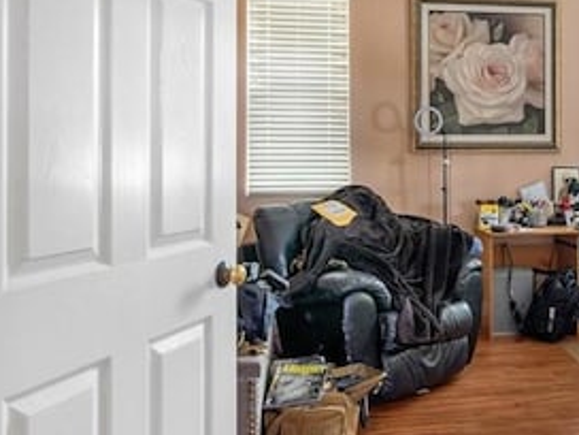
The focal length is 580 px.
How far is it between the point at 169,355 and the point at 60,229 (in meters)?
0.40

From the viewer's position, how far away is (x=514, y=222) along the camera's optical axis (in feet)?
12.1

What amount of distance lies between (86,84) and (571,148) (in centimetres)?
357

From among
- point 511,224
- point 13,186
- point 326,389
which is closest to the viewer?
point 13,186

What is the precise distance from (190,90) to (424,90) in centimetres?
275

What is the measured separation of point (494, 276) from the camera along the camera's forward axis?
12.4ft

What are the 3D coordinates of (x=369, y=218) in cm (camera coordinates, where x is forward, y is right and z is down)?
(344, 49, 0)

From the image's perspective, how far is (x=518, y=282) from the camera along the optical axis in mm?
3746

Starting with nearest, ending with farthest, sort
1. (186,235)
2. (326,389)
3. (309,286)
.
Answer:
(186,235), (326,389), (309,286)

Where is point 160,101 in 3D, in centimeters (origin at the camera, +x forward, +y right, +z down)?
(131, -26, -25)

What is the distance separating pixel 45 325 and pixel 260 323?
51.6 inches

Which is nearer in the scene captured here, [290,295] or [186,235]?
[186,235]

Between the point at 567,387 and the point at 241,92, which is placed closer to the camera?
the point at 567,387

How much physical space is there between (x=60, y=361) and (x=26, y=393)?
0.07 meters

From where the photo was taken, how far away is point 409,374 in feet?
9.14

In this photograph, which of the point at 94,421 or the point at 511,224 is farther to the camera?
the point at 511,224

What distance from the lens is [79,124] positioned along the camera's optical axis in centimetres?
115

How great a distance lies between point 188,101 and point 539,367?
8.48 ft

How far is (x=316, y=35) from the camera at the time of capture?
153 inches

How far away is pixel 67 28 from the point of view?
1.11 meters

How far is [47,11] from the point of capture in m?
1.08

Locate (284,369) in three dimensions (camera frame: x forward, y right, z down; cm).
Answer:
(249, 1, 60)

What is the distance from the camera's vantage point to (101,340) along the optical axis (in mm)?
1230
